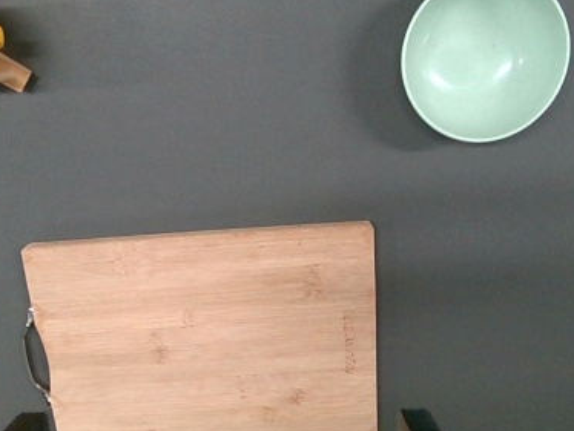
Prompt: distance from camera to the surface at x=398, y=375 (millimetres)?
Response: 608 mm

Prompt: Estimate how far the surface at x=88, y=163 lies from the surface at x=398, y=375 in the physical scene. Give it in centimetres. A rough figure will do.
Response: 37 cm

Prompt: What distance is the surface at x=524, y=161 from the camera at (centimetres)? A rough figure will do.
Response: 56 cm

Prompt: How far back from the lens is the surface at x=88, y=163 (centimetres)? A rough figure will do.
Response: 54 cm

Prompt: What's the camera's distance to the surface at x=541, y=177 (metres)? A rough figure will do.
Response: 0.56 m

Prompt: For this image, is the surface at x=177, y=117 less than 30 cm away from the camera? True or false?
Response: false

